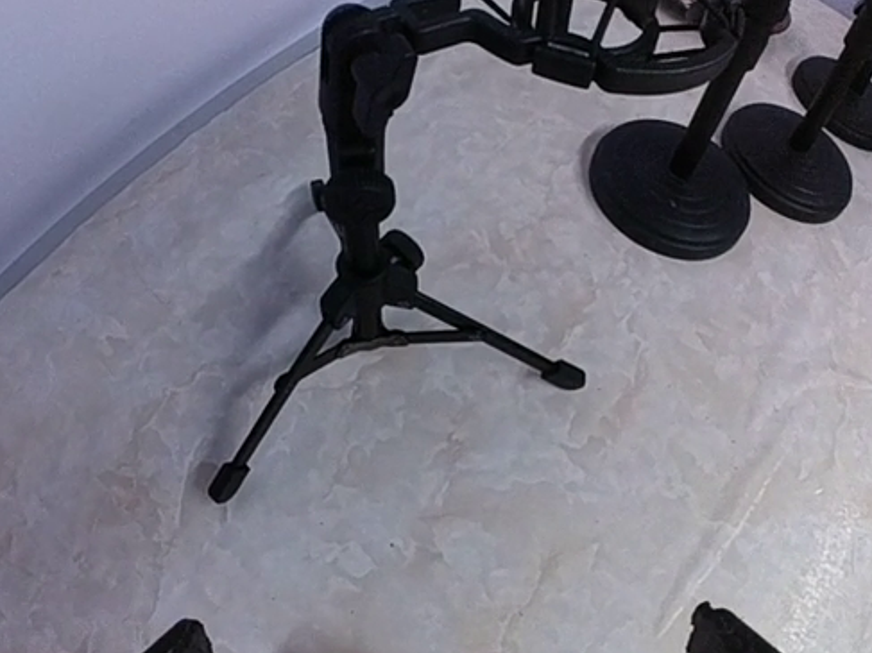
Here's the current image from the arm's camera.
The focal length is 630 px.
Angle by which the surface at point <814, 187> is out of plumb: 83 degrees
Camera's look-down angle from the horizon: 61 degrees
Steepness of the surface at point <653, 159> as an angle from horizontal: 7 degrees
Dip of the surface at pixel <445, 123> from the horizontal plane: 0 degrees
